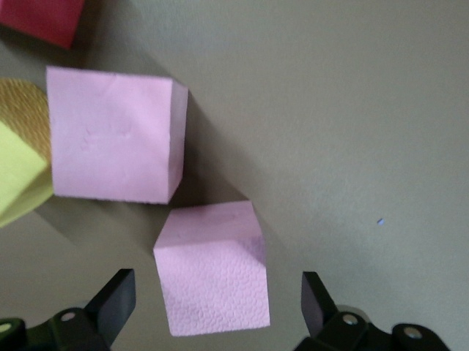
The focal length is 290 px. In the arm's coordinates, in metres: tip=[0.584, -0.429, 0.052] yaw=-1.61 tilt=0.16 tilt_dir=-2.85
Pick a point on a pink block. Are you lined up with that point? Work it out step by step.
Pink block: at (213, 267)
Where the gripper would land: (219, 285)
Error right in the picture ~ -0.003 m
Error up in the picture ~ 0.017 m
Picture right, in the arm's axes = (cos(yaw), sin(yaw)) = (cos(-1.61), sin(-1.61)) = (-0.039, -0.999)
Picture up, in the arm's axes = (-sin(yaw), cos(yaw)) = (0.999, -0.039)
Move = error right * picture right + error up * picture up = -0.003 * (-0.039, -0.999) + 0.017 * (0.999, -0.039) = (0.017, 0.002) m
Target = tip + move = (0.584, -0.429) + (0.017, 0.002) = (0.601, -0.427) m
Length of the move = sqrt(0.017**2 + 0.002**2) = 0.017 m
Lined up (within 0.02 m)? 0.017 < 0.02, so yes
